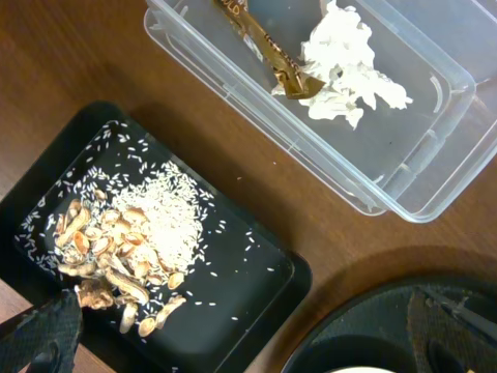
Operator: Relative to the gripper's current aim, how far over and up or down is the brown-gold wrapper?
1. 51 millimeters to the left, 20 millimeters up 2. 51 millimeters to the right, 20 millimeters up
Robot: 2. 51 millimeters to the right, 20 millimeters up
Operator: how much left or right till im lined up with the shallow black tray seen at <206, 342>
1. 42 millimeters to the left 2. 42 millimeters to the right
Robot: 1. 42 millimeters to the left
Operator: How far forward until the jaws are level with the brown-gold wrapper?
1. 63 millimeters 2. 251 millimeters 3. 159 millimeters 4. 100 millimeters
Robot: 2. 251 millimeters
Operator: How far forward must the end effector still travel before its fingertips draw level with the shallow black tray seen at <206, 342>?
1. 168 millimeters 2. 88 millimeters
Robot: 1. 168 millimeters
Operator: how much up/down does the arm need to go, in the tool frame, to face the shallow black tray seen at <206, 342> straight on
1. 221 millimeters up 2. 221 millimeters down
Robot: 2. 221 millimeters down
